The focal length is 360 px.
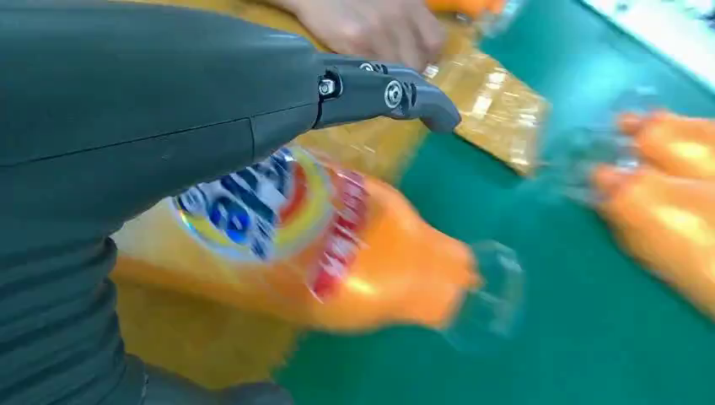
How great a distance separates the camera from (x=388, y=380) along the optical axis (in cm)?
23.1

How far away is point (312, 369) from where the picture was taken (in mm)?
218
